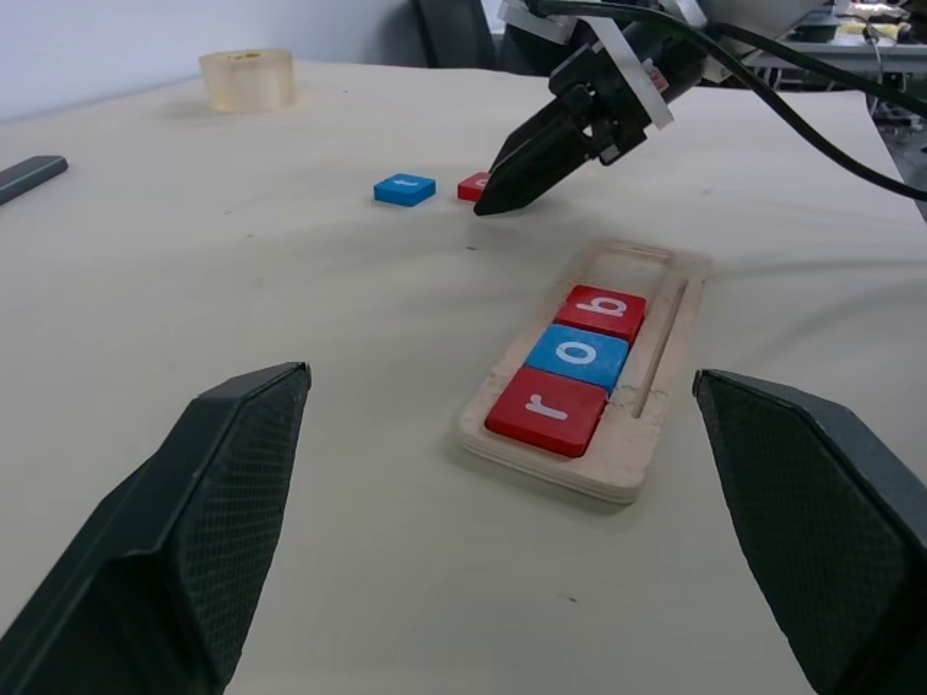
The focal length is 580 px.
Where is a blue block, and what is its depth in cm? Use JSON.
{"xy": [584, 355], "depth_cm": 20.4}
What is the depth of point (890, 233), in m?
0.311
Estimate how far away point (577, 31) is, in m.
0.292
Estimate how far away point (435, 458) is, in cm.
17.8
